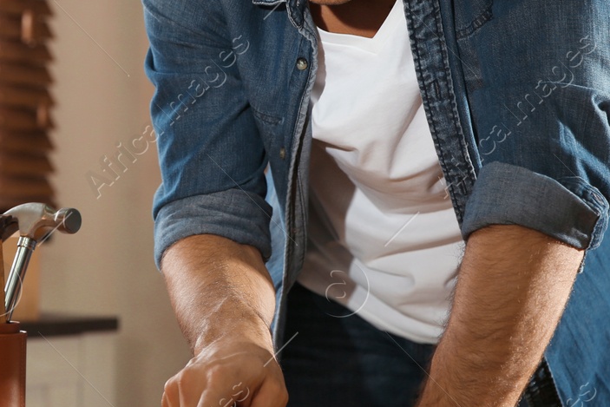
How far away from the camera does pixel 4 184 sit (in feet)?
7.36

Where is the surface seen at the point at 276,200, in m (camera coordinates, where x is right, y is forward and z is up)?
(-0.04, 1.39, 0.00)

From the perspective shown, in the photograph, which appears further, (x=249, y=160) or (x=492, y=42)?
(x=249, y=160)

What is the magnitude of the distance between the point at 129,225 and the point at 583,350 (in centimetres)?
128

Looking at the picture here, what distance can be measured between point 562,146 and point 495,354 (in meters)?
0.20

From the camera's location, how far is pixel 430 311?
140cm

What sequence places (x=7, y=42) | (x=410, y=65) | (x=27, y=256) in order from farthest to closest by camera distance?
(x=7, y=42)
(x=410, y=65)
(x=27, y=256)

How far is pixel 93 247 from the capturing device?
7.64ft

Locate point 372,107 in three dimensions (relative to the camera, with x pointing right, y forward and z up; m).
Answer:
(0.07, 1.29, 0.11)

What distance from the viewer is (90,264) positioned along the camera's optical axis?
7.61ft

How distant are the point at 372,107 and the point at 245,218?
188 mm

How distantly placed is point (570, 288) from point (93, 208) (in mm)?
1415

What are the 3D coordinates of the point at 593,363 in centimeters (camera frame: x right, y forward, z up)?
(31, 132, -17)

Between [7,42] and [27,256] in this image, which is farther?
[7,42]

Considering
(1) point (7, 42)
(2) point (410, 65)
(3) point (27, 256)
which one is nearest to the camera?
(3) point (27, 256)

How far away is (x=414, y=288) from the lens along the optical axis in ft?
4.53

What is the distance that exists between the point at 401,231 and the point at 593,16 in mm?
382

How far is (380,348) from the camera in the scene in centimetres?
142

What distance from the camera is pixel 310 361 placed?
1.44 metres

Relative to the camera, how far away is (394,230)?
4.54ft

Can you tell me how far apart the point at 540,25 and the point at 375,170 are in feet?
0.99

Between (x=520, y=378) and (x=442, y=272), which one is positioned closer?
(x=520, y=378)

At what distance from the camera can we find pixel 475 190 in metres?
1.10
